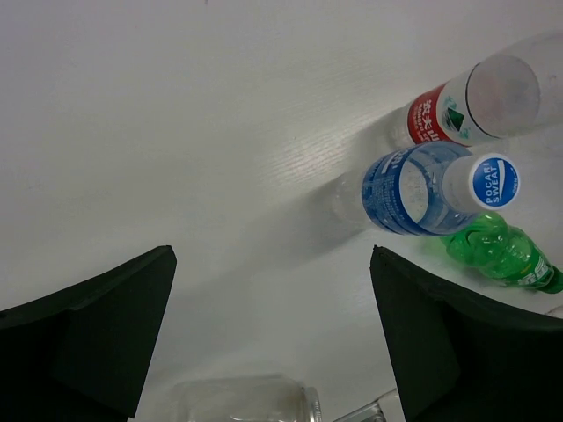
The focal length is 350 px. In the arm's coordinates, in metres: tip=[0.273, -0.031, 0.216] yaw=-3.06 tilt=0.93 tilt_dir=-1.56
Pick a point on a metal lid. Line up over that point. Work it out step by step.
Metal lid: at (311, 402)
Where the gripper would land: (257, 241)
Gap right in the picture ≈ 0.050 m
Gap up in the picture ≈ -0.152 m
Picture right, in the arm's axes = (cos(yaw), sin(yaw)) = (cos(-3.06), sin(-3.06)) = (-0.997, -0.082)
Picture up, in the arm's axes = (-sin(yaw), cos(yaw)) = (0.082, -0.997)
Move = gap right · picture right + gap up · picture up = 0.050 · (-0.997, -0.082) + (-0.152) · (0.082, -0.997) = (-0.062, 0.147) m
Goal = tip + move = (0.273, -0.031) + (-0.062, 0.147) = (0.211, 0.116) m
Length of the move = √((-0.062)² + 0.147²) = 0.160 m
Lined up already (within 0.02 m)? 0.160 ≥ 0.02, so no
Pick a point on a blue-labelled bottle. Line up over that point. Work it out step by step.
Blue-labelled bottle: at (427, 189)
Where the gripper would land: (257, 241)
Gap right in the picture ≈ 0.096 m
Gap up in the picture ≈ 0.034 m
Picture right, in the arm's axes = (cos(yaw), sin(yaw)) = (cos(-3.06), sin(-3.06)) = (-0.997, -0.082)
Picture up, in the arm's axes = (-sin(yaw), cos(yaw)) = (0.082, -0.997)
Move = gap right · picture right + gap up · picture up = 0.096 · (-0.997, -0.082) + 0.034 · (0.082, -0.997) = (-0.093, -0.042) m
Goal = tip + move = (0.273, -0.031) + (-0.093, -0.042) = (0.180, -0.073) m
Length of the move = √((-0.093)² + (-0.042)²) = 0.102 m
Lined up already (within 0.02 m)? 0.102 ≥ 0.02, so no
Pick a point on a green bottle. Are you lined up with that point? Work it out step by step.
Green bottle: at (493, 246)
Where the gripper would land: (257, 241)
Gap right in the picture ≈ 0.227 m
Gap up in the picture ≈ -0.007 m
Picture right, in the arm's axes = (cos(yaw), sin(yaw)) = (cos(-3.06), sin(-3.06)) = (-0.997, -0.082)
Picture up, in the arm's axes = (-sin(yaw), cos(yaw)) = (0.082, -0.997)
Move = gap right · picture right + gap up · picture up = 0.227 · (-0.997, -0.082) + (-0.007) · (0.082, -0.997) = (-0.227, -0.012) m
Goal = tip + move = (0.273, -0.031) + (-0.227, -0.012) = (0.046, -0.043) m
Length of the move = √((-0.227)² + (-0.012)²) = 0.227 m
Lined up (within 0.02 m)? 0.227 ≥ 0.02, so no
